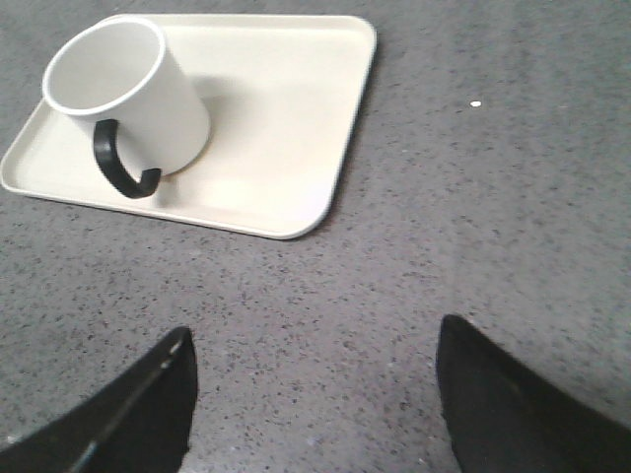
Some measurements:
If the camera swivels sideways, in which direction, right or left, is the handle located at x=120, y=168 lost before it is ever centred?
Right.
Because of the handle located at x=120, y=168, which side of the frame is the safe lane, left or right?
Right.
